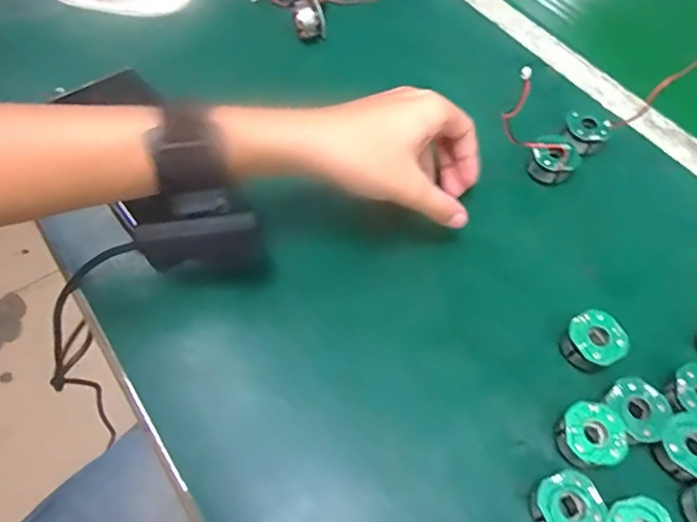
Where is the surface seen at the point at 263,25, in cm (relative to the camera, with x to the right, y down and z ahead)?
(-7.7, -21.4, 48.9)

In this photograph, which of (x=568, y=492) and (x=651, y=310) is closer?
(x=568, y=492)

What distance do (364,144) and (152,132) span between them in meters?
0.10

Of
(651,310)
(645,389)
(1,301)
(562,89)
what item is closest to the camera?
(645,389)

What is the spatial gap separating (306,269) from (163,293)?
0.308ft

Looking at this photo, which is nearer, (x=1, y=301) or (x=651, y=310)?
(x=651, y=310)

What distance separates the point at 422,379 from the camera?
0.32 m

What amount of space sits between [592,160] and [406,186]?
185 millimetres

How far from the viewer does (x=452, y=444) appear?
1.002ft

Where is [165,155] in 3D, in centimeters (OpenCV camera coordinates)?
(-8.8, -5.1, 25.9)

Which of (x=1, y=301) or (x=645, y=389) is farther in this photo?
(x=1, y=301)

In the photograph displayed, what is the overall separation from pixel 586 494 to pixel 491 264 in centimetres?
13.5

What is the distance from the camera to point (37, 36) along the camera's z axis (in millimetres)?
491

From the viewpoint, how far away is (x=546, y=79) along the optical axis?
0.44 metres

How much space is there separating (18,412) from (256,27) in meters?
0.97

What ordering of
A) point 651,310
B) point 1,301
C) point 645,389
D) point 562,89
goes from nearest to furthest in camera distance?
1. point 645,389
2. point 651,310
3. point 562,89
4. point 1,301

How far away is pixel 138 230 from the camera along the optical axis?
0.961 ft

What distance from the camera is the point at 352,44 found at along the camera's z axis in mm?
469

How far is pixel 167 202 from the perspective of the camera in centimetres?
28.6

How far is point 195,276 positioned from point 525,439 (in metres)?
0.22

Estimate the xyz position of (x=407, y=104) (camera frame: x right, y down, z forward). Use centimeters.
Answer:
(3.2, -8.6, 29.5)

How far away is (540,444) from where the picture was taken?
290 millimetres

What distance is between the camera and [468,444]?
30.2 cm
